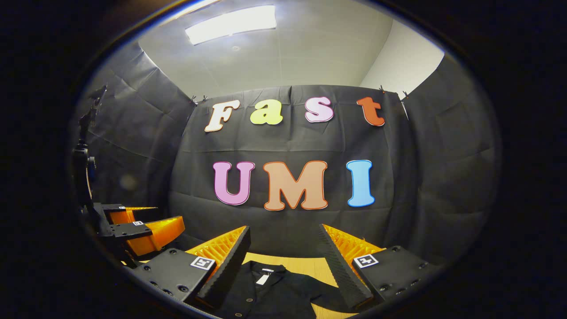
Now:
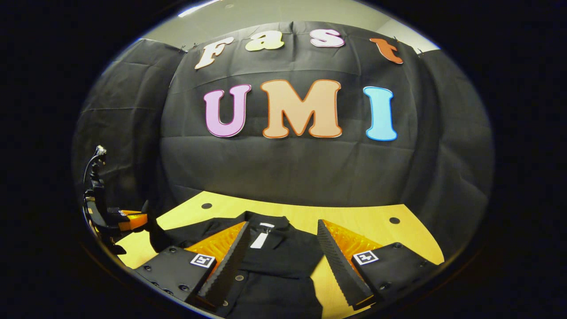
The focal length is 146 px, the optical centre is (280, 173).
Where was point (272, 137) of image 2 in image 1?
[271, 210]
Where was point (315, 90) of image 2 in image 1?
[306, 171]
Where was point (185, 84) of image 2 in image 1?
[195, 145]
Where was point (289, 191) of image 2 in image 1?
[284, 251]
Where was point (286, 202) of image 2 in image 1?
[283, 256]
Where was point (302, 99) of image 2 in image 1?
[295, 180]
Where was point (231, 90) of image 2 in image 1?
[238, 165]
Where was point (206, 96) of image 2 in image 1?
[215, 165]
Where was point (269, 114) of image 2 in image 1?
[269, 191]
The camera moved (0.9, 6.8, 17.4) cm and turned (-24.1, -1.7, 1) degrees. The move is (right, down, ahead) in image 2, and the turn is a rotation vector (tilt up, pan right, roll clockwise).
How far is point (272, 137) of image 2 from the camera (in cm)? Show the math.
Match in image 1: (271, 210)
Lens distortion: too large to triangulate
Depth by eye ≈ 63.3 cm
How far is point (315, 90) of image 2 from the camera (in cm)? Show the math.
Match in image 1: (306, 171)
Lens distortion: too large to triangulate
Depth by eye ≈ 53.0 cm
